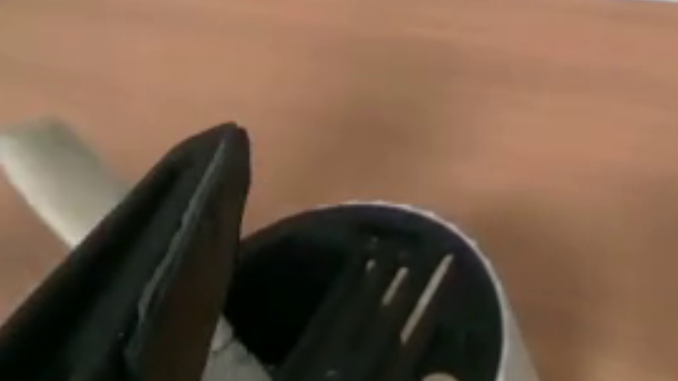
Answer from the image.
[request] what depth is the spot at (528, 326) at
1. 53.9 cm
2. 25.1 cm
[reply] 1. 53.9 cm
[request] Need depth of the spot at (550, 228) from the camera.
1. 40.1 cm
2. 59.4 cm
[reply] 2. 59.4 cm
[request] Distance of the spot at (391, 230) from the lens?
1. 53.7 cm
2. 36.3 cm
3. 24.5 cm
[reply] 2. 36.3 cm
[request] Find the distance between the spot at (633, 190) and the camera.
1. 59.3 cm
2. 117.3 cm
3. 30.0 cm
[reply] 1. 59.3 cm
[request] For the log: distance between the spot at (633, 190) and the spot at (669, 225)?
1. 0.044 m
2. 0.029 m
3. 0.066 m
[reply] 1. 0.044 m
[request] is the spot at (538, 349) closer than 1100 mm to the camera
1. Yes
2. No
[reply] 1. Yes
